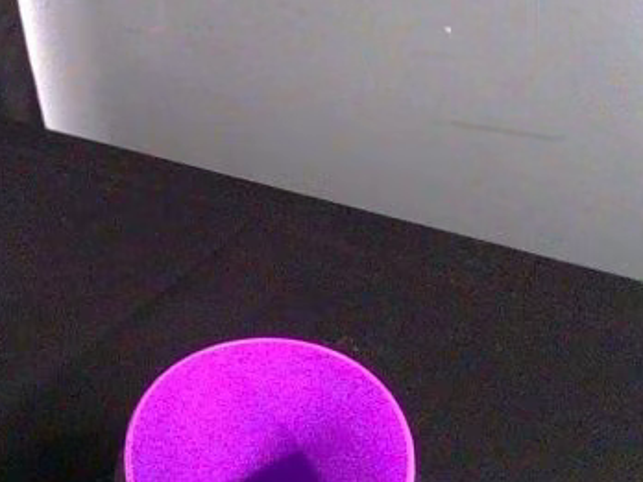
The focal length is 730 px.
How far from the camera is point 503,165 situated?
732 millimetres

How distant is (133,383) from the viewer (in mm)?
325

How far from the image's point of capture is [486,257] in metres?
0.415

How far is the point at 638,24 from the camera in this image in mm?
624

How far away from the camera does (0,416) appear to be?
0.997ft

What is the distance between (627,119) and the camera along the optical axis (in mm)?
663

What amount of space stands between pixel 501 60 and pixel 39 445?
54.4 cm

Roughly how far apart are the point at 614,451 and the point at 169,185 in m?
0.305

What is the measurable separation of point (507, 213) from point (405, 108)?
145 millimetres

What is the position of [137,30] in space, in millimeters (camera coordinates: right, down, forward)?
(-226, -261, 866)

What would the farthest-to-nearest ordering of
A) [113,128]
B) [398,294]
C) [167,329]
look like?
[113,128] → [398,294] → [167,329]

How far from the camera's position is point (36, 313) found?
0.365 m

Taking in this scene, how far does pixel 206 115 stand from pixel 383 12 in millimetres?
268

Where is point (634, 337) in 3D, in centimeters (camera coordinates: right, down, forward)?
(14.3, 4.4, 36.2)

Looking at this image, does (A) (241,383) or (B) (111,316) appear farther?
(B) (111,316)

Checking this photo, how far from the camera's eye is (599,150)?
686 mm

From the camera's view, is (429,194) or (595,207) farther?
(429,194)
